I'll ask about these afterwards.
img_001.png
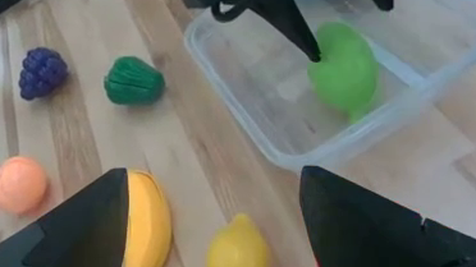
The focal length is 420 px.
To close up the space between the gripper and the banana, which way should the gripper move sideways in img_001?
Left
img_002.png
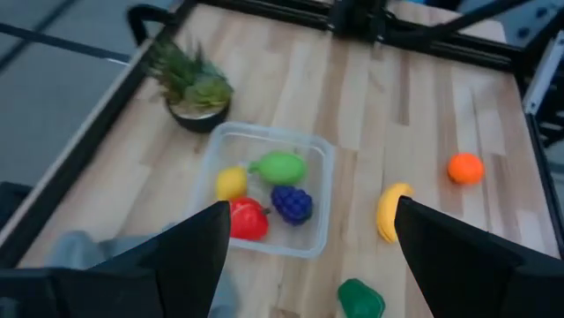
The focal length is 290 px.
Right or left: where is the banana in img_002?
Right
